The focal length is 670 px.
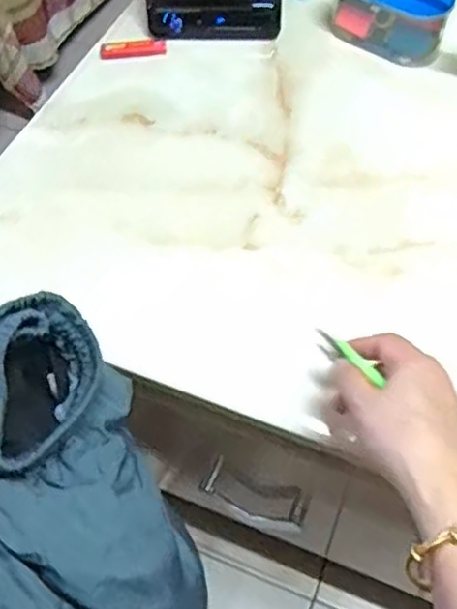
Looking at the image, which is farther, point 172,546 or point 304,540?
point 304,540

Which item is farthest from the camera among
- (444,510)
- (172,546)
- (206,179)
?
(206,179)

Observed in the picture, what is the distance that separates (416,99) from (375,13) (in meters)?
0.112

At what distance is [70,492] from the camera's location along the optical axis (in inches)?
17.65

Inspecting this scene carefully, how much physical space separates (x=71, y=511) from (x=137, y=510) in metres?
0.074

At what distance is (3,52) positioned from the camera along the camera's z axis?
118.9cm

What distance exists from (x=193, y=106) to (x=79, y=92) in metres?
0.131

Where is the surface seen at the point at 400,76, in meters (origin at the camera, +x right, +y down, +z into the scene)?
(0.203, -0.270, 0.769)

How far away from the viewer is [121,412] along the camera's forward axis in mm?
501

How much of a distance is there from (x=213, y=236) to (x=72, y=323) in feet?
0.696

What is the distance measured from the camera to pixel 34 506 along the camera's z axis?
1.413 ft

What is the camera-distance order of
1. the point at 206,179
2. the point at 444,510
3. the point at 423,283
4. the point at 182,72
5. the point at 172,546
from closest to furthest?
the point at 444,510 → the point at 172,546 → the point at 423,283 → the point at 206,179 → the point at 182,72

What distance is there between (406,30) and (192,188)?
32.9 cm

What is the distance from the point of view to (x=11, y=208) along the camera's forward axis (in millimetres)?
650

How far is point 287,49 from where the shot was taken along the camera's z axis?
799 mm

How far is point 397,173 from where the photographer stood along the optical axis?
2.243 ft

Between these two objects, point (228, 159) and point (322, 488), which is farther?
point (322, 488)

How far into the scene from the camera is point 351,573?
0.881 meters

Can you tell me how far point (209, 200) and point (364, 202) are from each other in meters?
0.155

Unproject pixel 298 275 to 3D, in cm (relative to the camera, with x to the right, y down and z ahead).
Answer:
(6.5, -2.7, 61.6)

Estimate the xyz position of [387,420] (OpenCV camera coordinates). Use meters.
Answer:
(0.098, 0.071, 0.419)

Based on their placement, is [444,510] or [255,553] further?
[255,553]

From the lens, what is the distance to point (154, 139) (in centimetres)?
70.2
